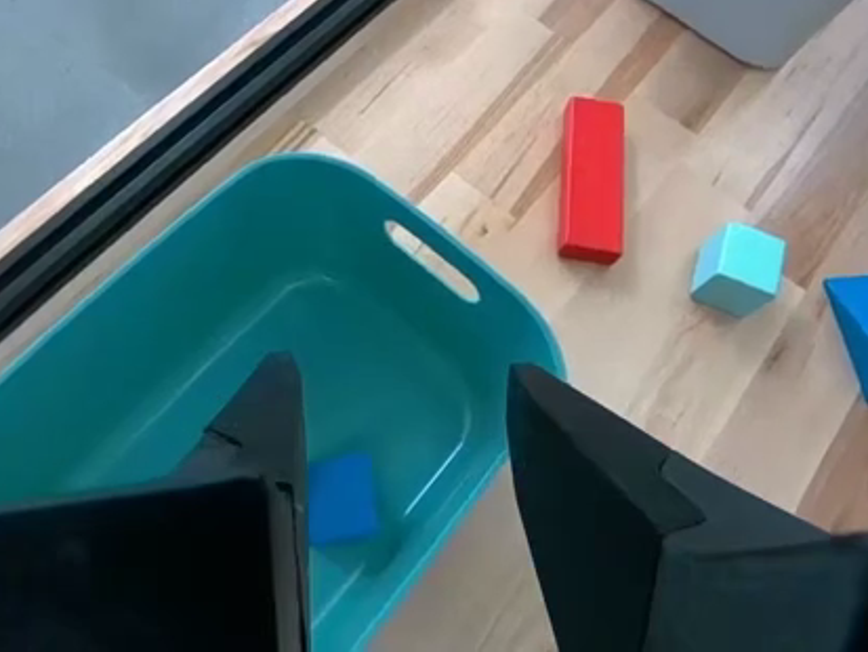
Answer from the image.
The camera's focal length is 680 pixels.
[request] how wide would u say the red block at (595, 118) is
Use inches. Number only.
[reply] 1.2
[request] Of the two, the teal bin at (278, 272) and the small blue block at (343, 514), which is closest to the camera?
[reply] small blue block
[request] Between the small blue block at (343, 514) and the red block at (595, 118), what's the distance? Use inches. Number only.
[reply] 9.3
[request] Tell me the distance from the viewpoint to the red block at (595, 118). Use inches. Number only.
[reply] 14.2
